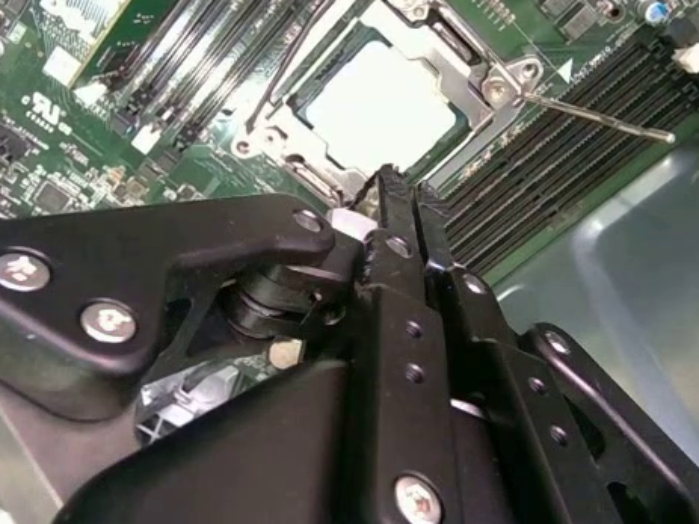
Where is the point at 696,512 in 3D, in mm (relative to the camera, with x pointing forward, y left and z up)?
(87, -50, -36)

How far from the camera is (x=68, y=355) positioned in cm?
6.3

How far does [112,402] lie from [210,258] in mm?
28

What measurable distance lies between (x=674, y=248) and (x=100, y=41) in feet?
0.644

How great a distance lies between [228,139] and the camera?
0.750ft

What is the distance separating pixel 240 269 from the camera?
0.323 feet

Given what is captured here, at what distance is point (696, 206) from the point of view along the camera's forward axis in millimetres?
205

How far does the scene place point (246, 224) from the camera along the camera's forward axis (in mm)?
101

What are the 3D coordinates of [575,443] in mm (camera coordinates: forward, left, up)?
(85, -32, -26)

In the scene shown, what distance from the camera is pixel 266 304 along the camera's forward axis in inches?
4.26

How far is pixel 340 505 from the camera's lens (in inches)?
2.55

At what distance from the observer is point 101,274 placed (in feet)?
0.243

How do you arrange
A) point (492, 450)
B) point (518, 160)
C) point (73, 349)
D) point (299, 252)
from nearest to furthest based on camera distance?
point (73, 349) < point (492, 450) < point (299, 252) < point (518, 160)

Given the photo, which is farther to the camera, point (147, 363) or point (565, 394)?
point (565, 394)

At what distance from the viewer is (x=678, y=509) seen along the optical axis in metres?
0.089

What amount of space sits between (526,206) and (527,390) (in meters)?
0.157

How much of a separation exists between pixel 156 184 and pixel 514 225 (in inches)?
5.73

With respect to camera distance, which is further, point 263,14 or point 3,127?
point 3,127

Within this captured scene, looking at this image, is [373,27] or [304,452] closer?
[304,452]

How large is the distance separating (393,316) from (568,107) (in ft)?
0.497

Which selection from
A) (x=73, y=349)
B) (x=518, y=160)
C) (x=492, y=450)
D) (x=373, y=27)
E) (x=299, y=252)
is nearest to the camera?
(x=73, y=349)

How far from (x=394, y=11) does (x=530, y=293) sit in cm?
12.1

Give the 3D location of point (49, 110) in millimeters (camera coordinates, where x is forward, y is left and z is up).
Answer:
(226, 114, 57)
